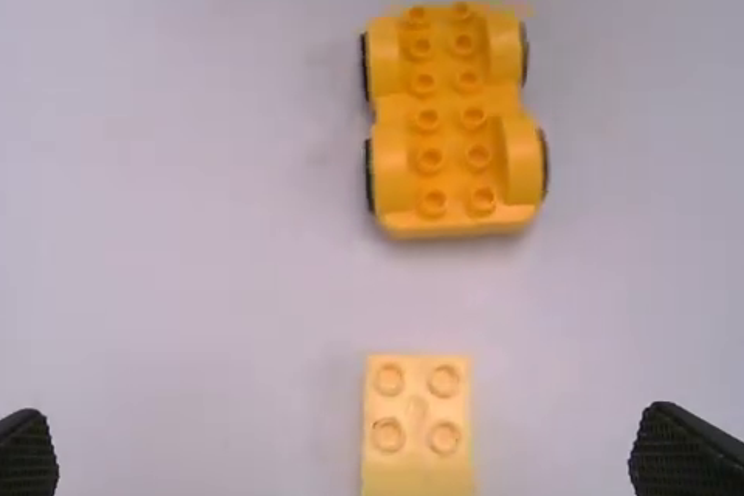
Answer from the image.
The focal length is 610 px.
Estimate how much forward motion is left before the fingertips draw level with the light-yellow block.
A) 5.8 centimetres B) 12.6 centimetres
A
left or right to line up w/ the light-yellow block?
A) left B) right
B
